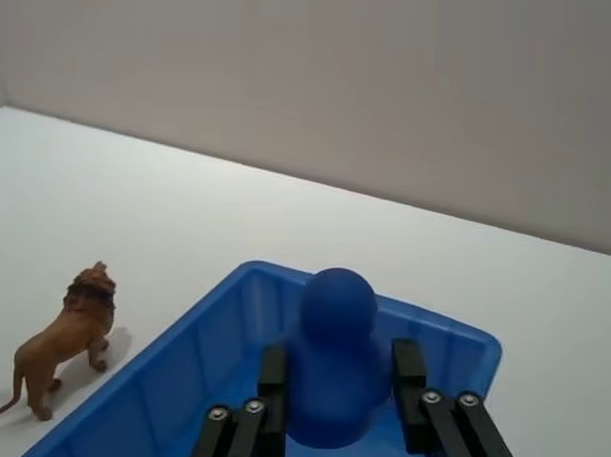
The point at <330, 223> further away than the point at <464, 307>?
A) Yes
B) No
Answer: A) Yes
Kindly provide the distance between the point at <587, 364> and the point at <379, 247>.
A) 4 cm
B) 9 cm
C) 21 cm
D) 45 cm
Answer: C) 21 cm
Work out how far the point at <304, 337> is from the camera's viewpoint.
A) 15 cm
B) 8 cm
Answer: A) 15 cm
